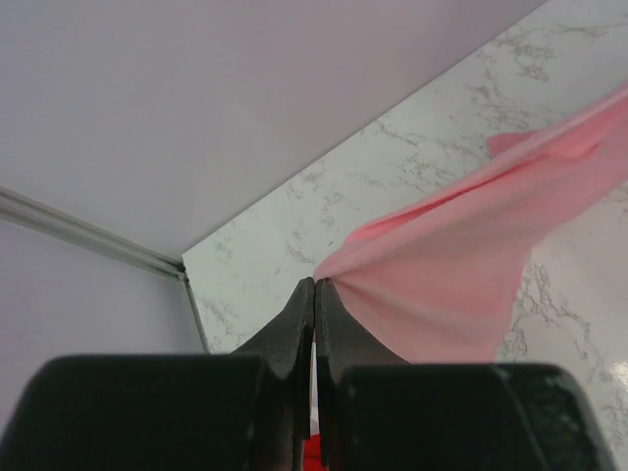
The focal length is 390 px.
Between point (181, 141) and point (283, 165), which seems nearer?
point (181, 141)

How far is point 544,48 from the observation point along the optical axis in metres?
0.647

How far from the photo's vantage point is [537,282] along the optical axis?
52.7 centimetres

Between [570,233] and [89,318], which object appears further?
[89,318]

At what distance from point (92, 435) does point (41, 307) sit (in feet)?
1.966

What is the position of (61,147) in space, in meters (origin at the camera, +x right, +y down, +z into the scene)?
(-0.354, -0.122, 0.522)

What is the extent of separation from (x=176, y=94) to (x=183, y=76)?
2.9 cm

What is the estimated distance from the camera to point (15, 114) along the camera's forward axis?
1.526ft

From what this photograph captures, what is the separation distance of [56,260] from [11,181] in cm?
12.6

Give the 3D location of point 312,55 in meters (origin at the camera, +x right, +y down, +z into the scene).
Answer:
(-0.011, -0.272, 0.573)

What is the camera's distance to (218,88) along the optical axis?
1.810 feet

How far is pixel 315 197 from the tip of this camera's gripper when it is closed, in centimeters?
58.2

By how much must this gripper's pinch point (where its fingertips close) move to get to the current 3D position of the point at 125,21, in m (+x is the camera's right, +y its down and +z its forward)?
(-0.222, -0.267, 0.288)

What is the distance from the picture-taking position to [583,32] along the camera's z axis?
2.061 feet

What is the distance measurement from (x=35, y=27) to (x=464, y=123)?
1.989ft

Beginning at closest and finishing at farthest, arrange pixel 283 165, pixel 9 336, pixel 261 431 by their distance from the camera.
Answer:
pixel 261 431 → pixel 9 336 → pixel 283 165

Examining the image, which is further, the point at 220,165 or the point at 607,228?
the point at 220,165

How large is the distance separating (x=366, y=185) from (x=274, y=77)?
24.2 centimetres

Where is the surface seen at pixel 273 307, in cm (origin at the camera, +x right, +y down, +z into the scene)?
(-8.2, 12.4, 67.7)

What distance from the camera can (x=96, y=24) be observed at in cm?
42.8

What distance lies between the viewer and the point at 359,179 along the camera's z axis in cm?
70.1

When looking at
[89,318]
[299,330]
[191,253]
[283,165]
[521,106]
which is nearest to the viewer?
[299,330]

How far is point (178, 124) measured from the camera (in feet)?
1.868

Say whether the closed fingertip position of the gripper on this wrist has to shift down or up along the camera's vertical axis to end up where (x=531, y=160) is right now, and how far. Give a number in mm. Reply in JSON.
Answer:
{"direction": "up", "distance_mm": 60}

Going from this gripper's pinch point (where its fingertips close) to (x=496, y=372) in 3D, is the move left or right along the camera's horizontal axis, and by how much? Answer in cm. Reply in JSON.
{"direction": "right", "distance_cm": 1.7}

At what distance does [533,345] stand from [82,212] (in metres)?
0.703

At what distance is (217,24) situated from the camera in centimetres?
48.2
